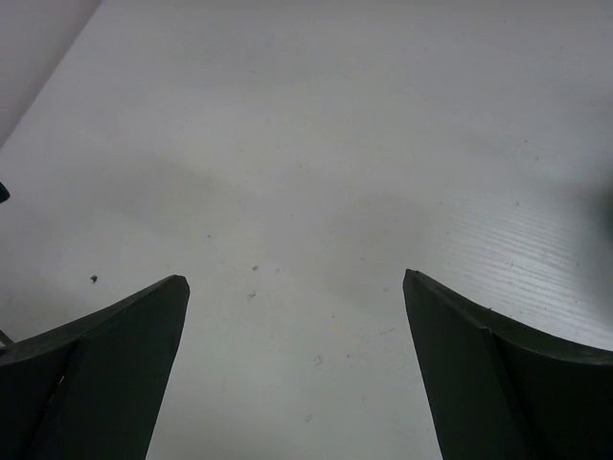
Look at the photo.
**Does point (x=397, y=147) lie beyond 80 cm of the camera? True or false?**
false

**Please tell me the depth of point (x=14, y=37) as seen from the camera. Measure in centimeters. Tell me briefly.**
About 59 cm from the camera.

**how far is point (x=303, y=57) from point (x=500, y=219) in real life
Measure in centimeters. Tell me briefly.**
29 cm or so.

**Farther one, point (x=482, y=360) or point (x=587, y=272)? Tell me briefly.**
Point (x=587, y=272), I'd say.

